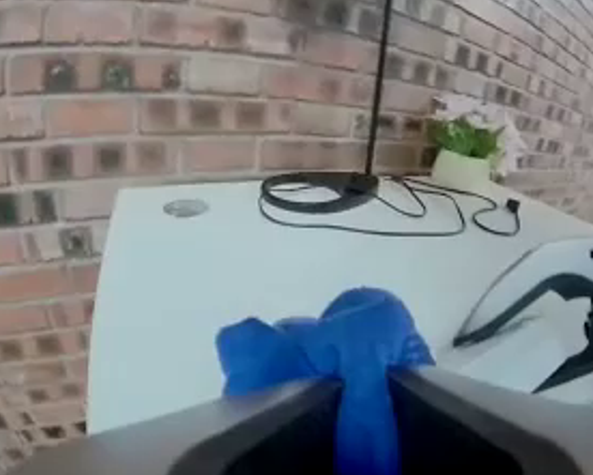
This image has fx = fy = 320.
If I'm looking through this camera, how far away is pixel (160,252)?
approx. 0.323 metres
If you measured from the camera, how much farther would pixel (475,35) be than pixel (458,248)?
approx. 0.187 metres
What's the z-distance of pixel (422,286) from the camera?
approx. 0.303 metres
